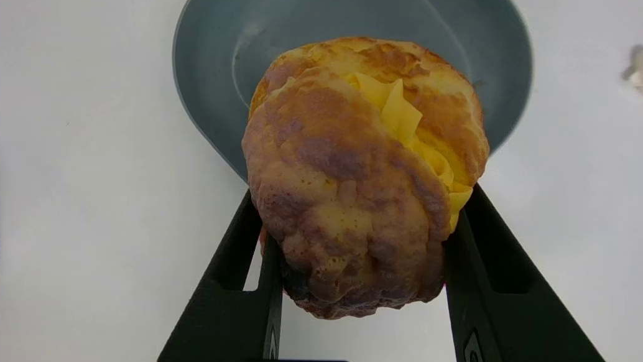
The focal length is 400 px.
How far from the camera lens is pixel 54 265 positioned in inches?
7.74

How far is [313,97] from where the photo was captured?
0.312 feet

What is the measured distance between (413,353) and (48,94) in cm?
22.3

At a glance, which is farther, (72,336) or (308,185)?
(72,336)

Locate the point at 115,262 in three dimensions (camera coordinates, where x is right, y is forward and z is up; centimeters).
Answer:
(-10.2, 19.9, -4.0)

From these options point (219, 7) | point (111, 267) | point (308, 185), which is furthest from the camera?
point (111, 267)

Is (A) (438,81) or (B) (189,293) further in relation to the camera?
(B) (189,293)

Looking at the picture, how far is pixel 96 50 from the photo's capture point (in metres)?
0.188

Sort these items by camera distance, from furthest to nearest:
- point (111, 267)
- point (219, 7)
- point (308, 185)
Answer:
point (111, 267) > point (219, 7) > point (308, 185)

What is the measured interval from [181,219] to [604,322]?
235mm

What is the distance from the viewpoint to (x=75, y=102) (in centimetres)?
18.9

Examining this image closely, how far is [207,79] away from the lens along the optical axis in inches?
7.29

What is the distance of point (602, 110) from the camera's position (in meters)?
0.208

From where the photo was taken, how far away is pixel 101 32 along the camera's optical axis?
0.613 feet

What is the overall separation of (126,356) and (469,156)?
0.197 meters

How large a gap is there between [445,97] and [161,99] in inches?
5.60

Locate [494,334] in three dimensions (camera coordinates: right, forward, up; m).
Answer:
(0.032, 0.073, -0.028)

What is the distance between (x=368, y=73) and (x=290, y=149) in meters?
0.028

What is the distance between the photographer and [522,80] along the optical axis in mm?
180

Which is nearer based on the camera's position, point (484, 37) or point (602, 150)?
point (484, 37)

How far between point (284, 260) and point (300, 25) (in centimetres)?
12.6

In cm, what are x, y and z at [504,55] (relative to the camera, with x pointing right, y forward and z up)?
(8.4, 18.5, 5.8)

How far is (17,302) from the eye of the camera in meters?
0.197
